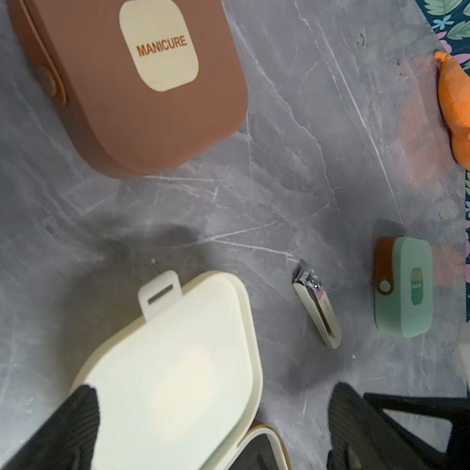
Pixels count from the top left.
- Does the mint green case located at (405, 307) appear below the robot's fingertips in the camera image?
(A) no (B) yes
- (A)
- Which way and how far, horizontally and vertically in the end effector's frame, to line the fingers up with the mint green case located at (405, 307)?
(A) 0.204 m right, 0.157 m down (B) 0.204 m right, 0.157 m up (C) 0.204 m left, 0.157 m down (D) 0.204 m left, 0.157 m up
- (A)
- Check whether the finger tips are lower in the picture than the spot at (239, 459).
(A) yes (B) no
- (B)
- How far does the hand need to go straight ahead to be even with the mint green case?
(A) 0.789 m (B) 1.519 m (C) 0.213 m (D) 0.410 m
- (C)
